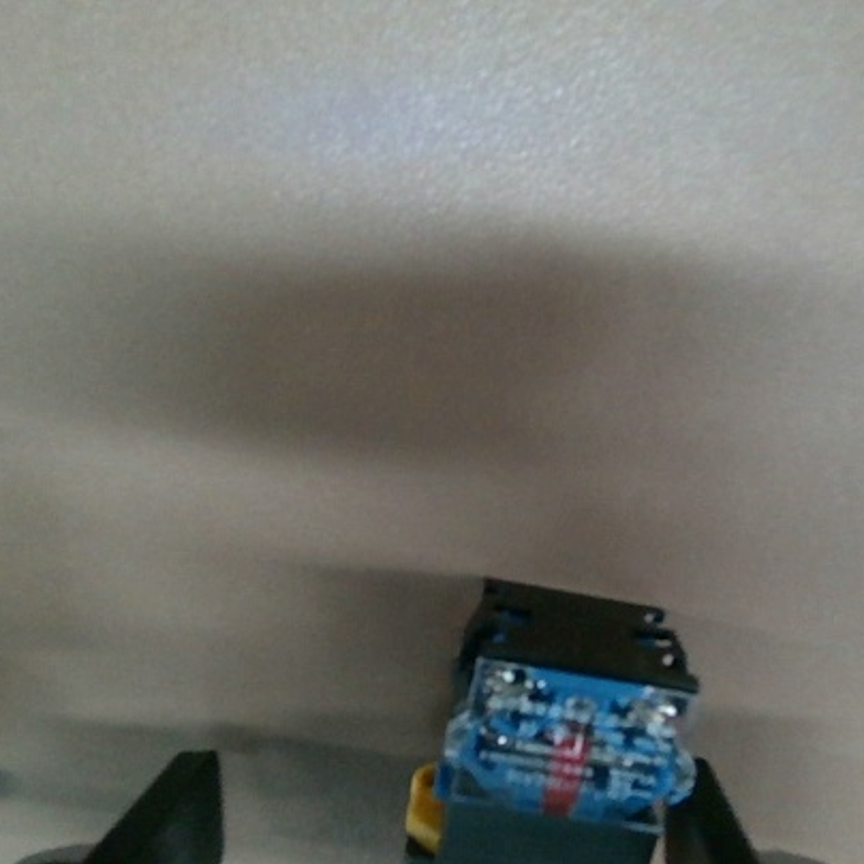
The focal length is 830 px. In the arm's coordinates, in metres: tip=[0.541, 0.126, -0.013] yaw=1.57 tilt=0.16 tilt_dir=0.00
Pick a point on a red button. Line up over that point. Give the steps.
Red button: pixel (554, 788)
Where the gripper would land: (451, 783)
Gap right in the image ≈ 0.018 m
Gap up in the image ≈ 0.027 m
Image right, in the arm's axes = (cos(yaw), sin(yaw)) = (cos(1.57), sin(1.57)) = (0.001, 1.000)
Image up, in the arm's axes = (-sin(yaw), cos(yaw)) = (-1.000, 0.001)
Move = gap right * image right + gap up * image up = 0.018 * (0.001, 1.000) + 0.027 * (-1.000, 0.001) = (-0.027, 0.018) m
New position = tip + move = (0.541, 0.126) + (-0.027, 0.018) = (0.514, 0.144) m
Distance to move = sqrt((-0.027)^2 + 0.018^2) = 0.032 m
Lined up before moving (within 0.02 m)? 0.032 >= 0.02, so no
